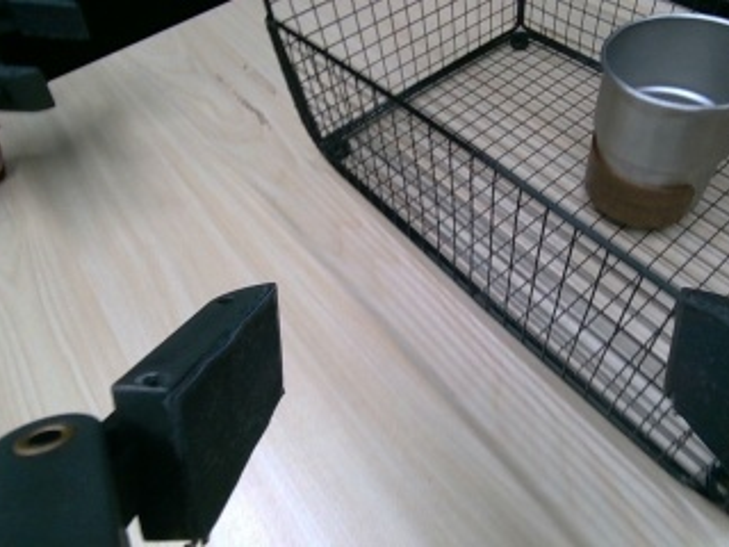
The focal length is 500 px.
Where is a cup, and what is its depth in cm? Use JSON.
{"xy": [673, 115], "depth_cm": 21.3}
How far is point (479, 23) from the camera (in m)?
0.419
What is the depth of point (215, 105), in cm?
40.0
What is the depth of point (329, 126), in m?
0.370
